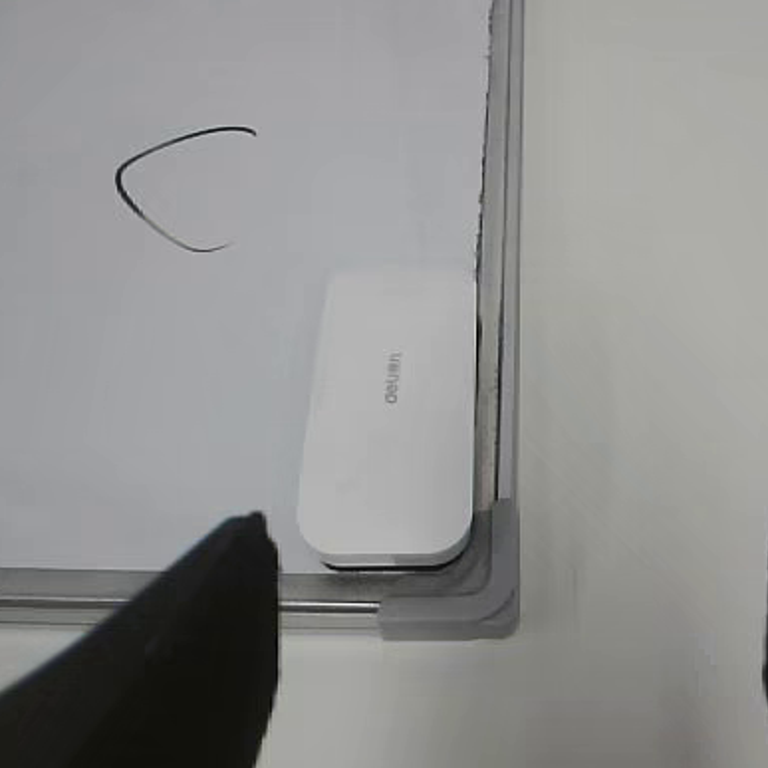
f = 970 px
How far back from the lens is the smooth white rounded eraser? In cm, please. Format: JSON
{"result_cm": 39.3}
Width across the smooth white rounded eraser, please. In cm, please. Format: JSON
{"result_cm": 6.6}
